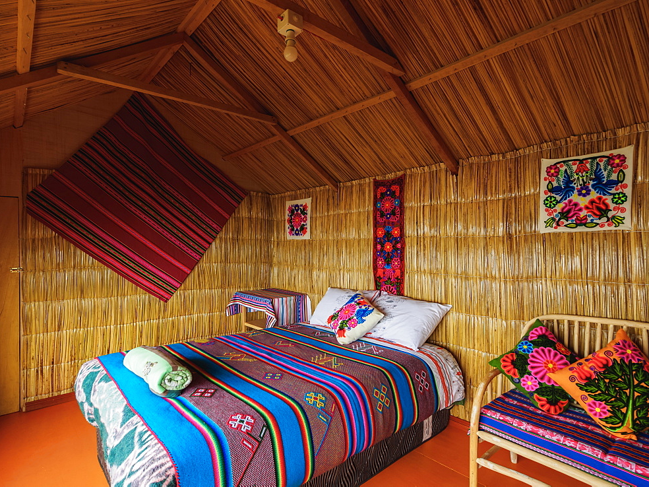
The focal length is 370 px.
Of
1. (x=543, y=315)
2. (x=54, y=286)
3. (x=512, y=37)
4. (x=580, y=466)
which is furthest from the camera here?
(x=54, y=286)

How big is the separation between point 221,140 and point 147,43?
5.19 ft

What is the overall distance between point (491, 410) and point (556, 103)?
190 cm

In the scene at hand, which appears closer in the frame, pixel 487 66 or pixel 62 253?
pixel 487 66

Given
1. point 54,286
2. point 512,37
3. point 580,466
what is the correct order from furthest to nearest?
point 54,286, point 512,37, point 580,466

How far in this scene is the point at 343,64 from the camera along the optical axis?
276 centimetres

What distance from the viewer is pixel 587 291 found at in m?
2.46

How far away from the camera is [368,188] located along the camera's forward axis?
12.8 ft

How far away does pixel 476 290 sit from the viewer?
302 centimetres

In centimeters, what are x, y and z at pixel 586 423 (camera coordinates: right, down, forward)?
(137, 94, 194)

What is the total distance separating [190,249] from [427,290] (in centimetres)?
273

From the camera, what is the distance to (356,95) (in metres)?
2.98

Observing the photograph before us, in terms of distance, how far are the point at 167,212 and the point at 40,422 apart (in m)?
2.22

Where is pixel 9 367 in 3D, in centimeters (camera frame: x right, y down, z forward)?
(-283, 112, 336)

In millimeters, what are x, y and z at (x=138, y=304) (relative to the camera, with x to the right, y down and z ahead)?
(-2035, 666, 4074)

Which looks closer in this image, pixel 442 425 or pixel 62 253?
pixel 442 425

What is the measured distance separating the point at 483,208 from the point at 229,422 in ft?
7.81

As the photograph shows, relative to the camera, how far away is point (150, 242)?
4.08 m

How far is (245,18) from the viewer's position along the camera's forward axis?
105 inches

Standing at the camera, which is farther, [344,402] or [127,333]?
[127,333]

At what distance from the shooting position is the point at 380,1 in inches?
88.5

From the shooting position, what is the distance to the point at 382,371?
96.7 inches

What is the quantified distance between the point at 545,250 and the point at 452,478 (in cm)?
164
